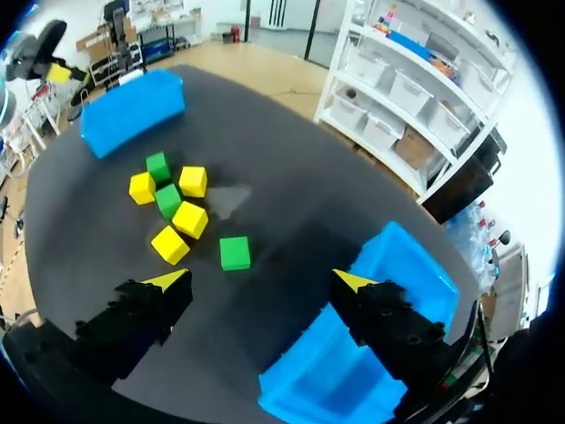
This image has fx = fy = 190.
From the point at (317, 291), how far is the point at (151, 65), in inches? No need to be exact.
153 in.
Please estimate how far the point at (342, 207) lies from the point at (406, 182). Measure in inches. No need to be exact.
56 in.
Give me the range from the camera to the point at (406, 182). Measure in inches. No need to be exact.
52 in.
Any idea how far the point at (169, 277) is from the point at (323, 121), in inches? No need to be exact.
66 in.
